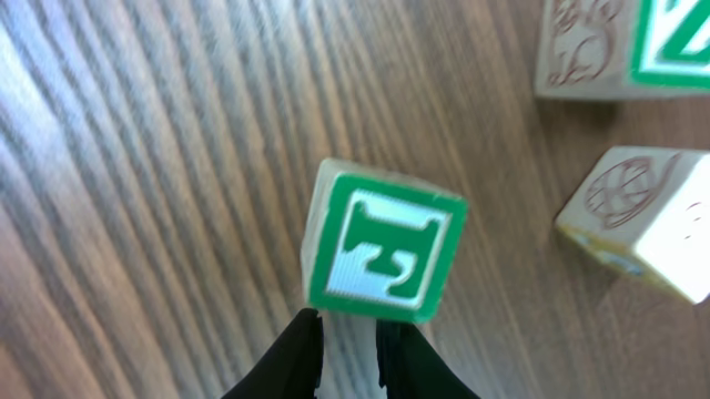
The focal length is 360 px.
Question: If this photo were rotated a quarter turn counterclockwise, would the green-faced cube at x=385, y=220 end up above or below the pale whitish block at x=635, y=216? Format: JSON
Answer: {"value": "below"}

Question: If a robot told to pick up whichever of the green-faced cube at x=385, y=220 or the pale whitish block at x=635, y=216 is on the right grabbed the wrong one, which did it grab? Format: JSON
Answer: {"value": "the green-faced cube"}

